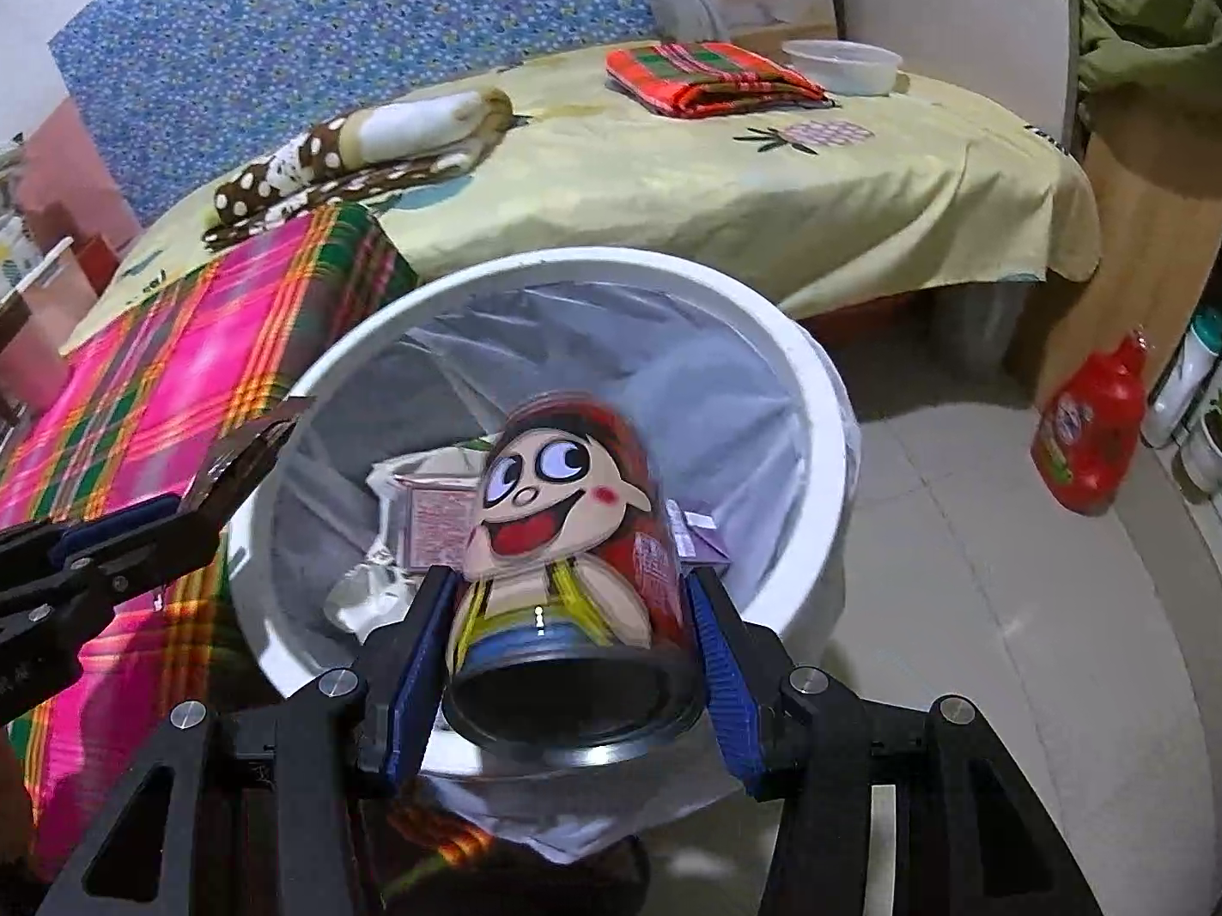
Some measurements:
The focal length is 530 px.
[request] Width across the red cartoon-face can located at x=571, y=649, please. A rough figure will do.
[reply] 4 cm
